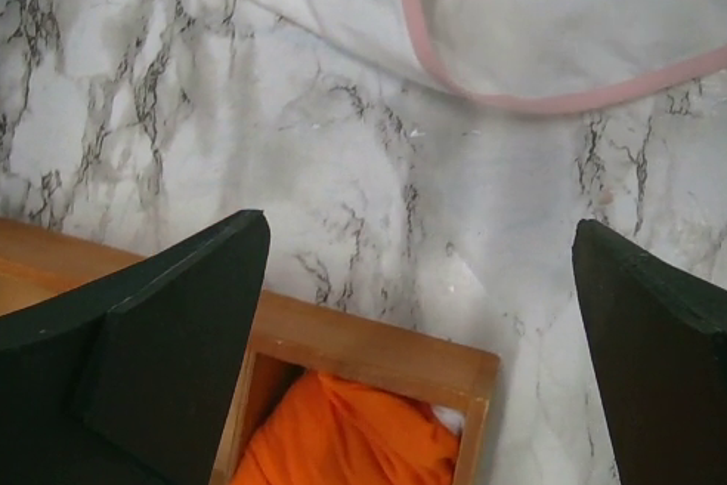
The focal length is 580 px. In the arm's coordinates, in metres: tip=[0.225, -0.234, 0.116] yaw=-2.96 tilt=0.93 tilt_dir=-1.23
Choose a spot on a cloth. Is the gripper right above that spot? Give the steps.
Cloth: at (345, 444)
Spot straight below the gripper: (474, 215)
Error right in the picture ≈ -0.042 m
Error up in the picture ≈ -0.083 m
Picture right, in the arm's axes = (cos(yaw), sin(yaw)) = (cos(-2.96), sin(-2.96)) = (-0.984, -0.181)
Picture up, in the arm's axes = (-sin(yaw), cos(yaw)) = (0.181, -0.984)
Move = error right × picture right + error up × picture up = -0.042 × (-0.984, -0.181) + (-0.083) × (0.181, -0.984) = (0.026, 0.089) m
Goal = tip + move = (0.225, -0.234) + (0.026, 0.089) = (0.251, -0.145) m
Distance to move = √(0.026² + 0.089²) = 0.093 m
Lined up (within 0.02 m)? 0.093 ≥ 0.02, so no
